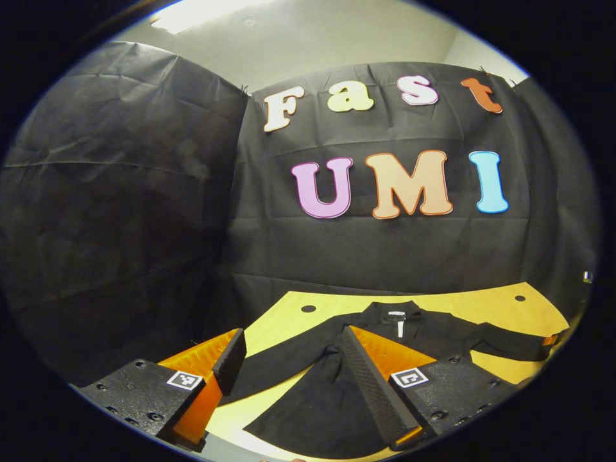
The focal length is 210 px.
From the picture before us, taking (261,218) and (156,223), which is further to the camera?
(261,218)

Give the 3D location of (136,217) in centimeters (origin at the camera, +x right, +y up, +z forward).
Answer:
(-53.1, 5.2, 46.4)

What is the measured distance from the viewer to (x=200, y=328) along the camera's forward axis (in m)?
0.696

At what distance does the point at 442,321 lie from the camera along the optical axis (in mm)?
448

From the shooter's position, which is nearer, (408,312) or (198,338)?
(408,312)

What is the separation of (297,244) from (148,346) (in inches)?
32.26

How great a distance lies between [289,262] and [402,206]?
0.611 m

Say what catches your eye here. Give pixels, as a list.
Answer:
- black garment (333, 398)

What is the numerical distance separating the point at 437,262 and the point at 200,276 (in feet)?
3.293

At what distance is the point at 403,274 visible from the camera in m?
0.782

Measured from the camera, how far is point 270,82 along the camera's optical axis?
3.237 feet

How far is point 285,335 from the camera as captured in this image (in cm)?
48.7

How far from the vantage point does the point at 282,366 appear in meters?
0.353

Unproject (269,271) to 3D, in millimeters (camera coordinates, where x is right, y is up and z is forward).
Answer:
(-201, -238, 1025)

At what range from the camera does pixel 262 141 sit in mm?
1008

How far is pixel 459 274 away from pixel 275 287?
896mm

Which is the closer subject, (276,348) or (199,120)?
(276,348)

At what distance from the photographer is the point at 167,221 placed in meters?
0.605
